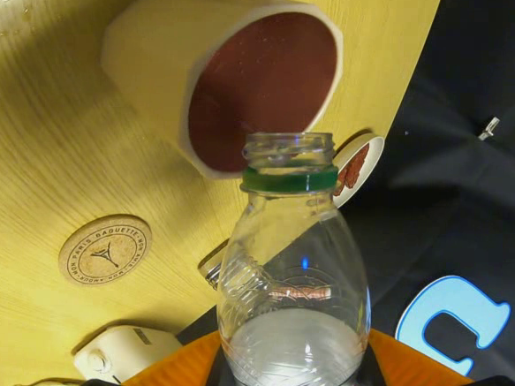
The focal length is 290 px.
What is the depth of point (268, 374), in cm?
9.2
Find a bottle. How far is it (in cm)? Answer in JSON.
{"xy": [292, 310], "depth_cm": 9.0}
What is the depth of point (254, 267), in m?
0.092
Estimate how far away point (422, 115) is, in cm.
90.1
